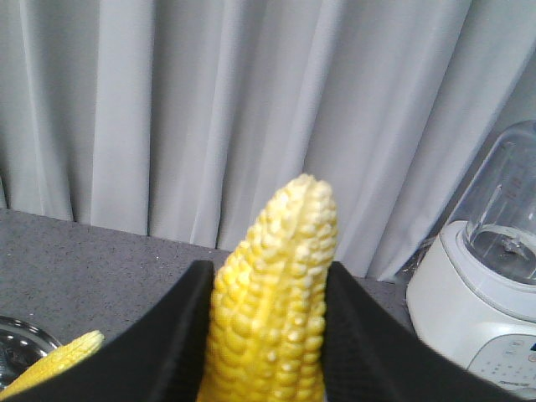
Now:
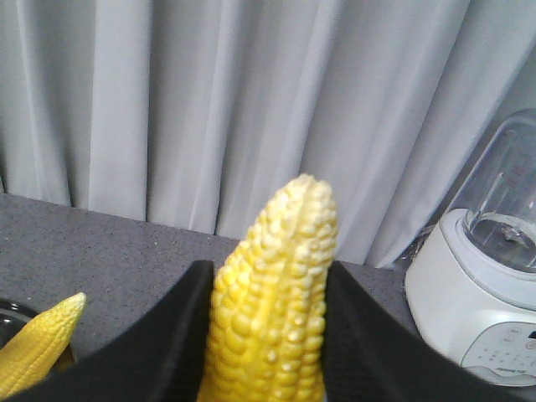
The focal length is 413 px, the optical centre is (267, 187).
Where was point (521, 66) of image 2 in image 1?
[517, 79]
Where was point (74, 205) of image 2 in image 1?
[76, 220]
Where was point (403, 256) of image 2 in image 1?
[404, 269]
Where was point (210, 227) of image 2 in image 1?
[211, 241]
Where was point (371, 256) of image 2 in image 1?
[372, 269]
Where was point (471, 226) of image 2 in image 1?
[472, 238]
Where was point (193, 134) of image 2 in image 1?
[194, 148]
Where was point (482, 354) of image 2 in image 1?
[485, 367]
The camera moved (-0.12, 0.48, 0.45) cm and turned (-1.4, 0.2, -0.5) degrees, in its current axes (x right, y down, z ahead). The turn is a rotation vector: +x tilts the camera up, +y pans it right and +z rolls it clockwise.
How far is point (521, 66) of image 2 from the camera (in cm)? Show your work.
Same point in image 1: (517, 79)
Lens distortion: small
Without the rotation = (517, 79) rotated by (1.4, -0.2, 0.5) degrees = (518, 71)
Parallax in y = 71 - 66 = 5 px, too small to triangulate
Depth ~ 55.0 cm
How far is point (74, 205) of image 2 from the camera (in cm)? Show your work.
Same point in image 1: (76, 220)
Lens distortion: small
Without the rotation = (76, 220) rotated by (1.4, -0.2, 0.5) degrees = (74, 208)
Parallax in y = 208 - 205 = 3 px, too small to triangulate
Depth ~ 70.2 cm
